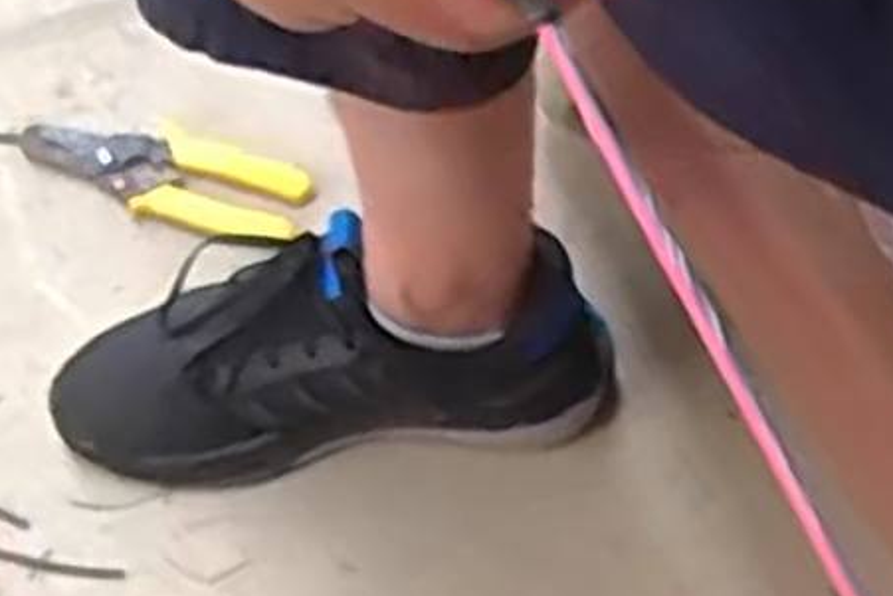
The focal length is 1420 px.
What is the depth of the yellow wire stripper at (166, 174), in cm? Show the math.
Opposite edges: (17, 142), (299, 228)
True size ≈ 16.8 cm
Size in the image = sqrt((299 - 17)^2 + (228 - 142)^2) = 295 px
Distance from the camera = focal length * true size / size in the image = 1420 * 16.8 / 295 = 80.9 cm
